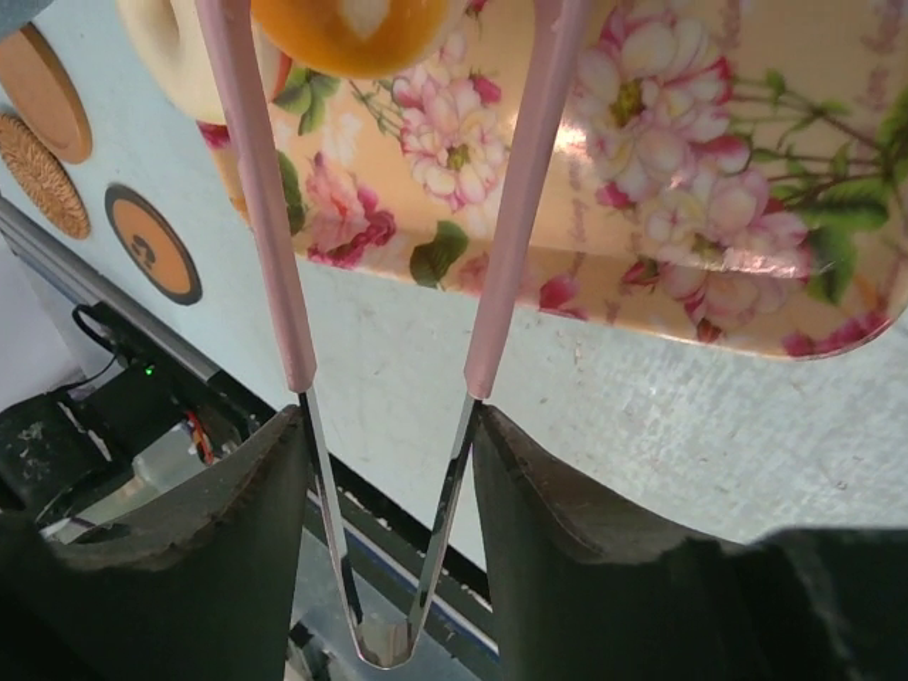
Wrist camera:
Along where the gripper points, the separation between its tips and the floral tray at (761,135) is 2.3 centimetres.
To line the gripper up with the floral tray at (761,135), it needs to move 7.2 centimetres to the right.
